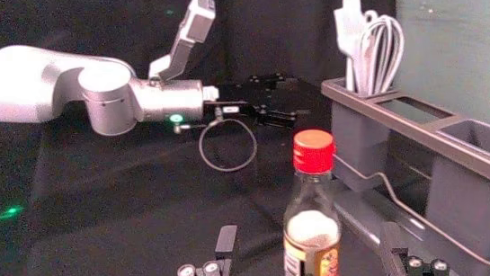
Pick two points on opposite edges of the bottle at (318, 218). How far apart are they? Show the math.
Physical size: about 4.1 cm
Opposite edges: (284, 218), (338, 218)
Size in pixels = 338 - 284 = 54 px
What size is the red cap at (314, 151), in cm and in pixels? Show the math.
Physical size: about 3.3 cm
Opposite edges: (314, 129), (314, 173)
Size in pixels = 173 - 129 = 44 px
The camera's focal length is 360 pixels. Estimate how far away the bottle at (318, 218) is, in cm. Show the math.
Depth = focal length * physical size / size in pixels = 360 * 4.1 / 54 = 27.3 cm
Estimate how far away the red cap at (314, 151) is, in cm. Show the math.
Depth = focal length * physical size / size in pixels = 360 * 3.3 / 44 = 27.0 cm
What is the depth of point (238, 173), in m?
0.534
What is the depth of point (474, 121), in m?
0.310
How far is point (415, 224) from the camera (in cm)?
40.3
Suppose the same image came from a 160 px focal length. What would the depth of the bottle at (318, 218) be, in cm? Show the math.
Depth = focal length * physical size / size in pixels = 160 * 4.1 / 54 = 12.1 cm
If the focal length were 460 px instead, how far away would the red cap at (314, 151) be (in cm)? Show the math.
Depth = focal length * physical size / size in pixels = 460 * 3.3 / 44 = 34.5 cm
